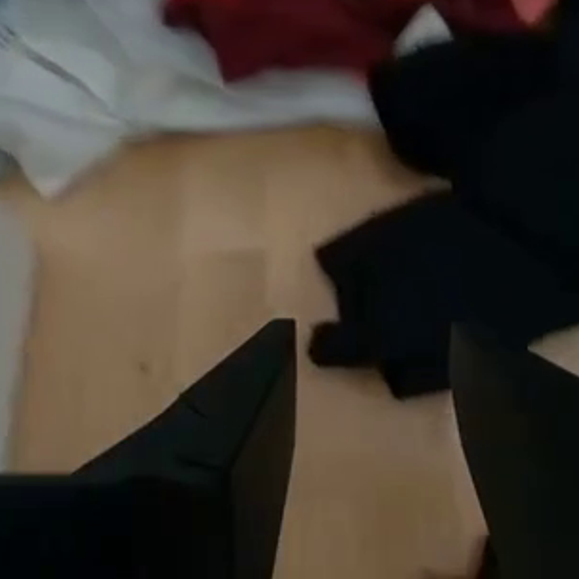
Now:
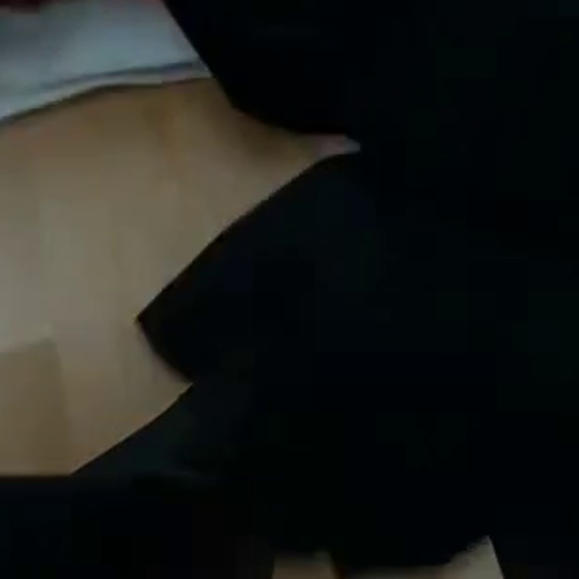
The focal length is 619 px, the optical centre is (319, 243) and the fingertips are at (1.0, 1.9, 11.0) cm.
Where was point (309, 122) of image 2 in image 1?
[431, 169]
